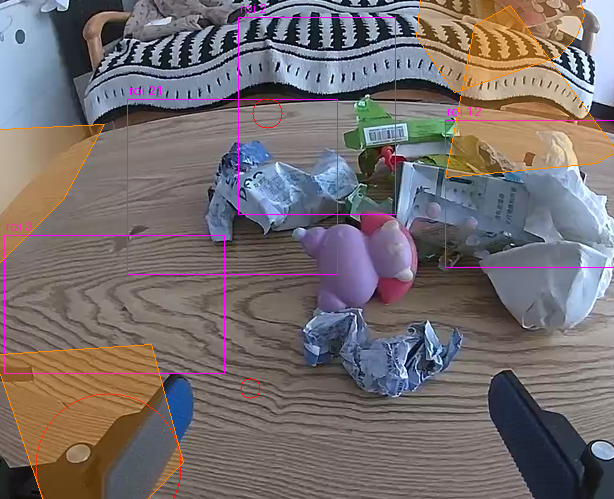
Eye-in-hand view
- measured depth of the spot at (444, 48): 85 cm.
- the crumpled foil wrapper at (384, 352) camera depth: 18 cm.
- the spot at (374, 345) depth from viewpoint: 19 cm.
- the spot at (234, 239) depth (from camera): 31 cm.
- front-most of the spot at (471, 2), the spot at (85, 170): The spot at (85, 170).
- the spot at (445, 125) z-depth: 32 cm.
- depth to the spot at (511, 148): 40 cm.
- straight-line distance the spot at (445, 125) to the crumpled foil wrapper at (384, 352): 24 cm.
